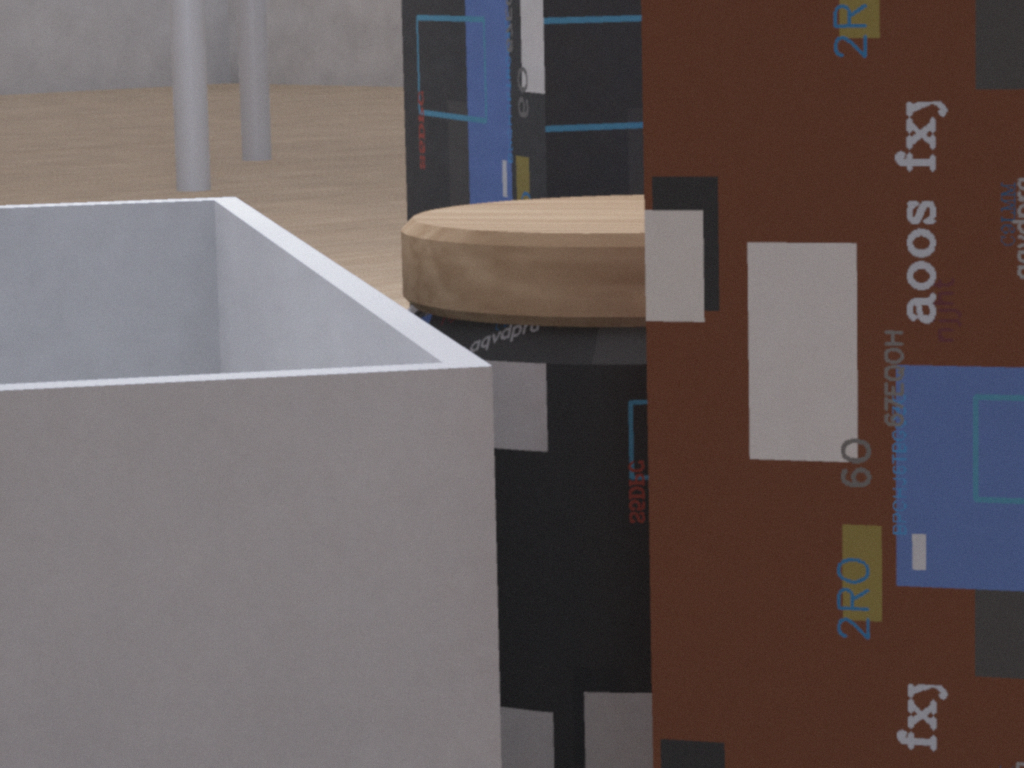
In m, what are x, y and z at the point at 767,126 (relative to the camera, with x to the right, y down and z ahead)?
(0.030, -0.030, 0.339)

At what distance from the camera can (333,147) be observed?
289.1cm

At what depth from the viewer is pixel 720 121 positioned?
0.341m

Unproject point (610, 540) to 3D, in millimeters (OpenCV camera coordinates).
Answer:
(15, 25, 451)

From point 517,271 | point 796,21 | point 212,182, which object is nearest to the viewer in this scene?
point 796,21

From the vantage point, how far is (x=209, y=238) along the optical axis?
648mm

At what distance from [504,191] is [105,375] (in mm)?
111

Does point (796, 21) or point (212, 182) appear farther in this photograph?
point (212, 182)

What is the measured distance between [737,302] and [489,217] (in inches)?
5.70

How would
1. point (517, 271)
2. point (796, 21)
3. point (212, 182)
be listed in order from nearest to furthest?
point (796, 21), point (517, 271), point (212, 182)

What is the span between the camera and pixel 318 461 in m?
0.359

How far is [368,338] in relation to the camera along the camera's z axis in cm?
42.8

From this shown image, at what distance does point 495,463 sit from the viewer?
1.498 ft

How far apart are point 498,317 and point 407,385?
99mm

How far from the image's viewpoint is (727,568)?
34.8cm

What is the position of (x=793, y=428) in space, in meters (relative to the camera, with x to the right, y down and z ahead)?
(0.034, 0.005, 0.343)

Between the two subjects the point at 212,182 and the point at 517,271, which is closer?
the point at 517,271

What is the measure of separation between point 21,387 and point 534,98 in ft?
0.778

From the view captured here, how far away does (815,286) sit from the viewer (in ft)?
1.115

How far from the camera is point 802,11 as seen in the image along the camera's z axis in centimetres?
33.6

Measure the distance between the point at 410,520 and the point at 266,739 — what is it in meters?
0.033

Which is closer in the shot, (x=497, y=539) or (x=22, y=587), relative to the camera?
(x=22, y=587)

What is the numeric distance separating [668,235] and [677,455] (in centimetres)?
2.7
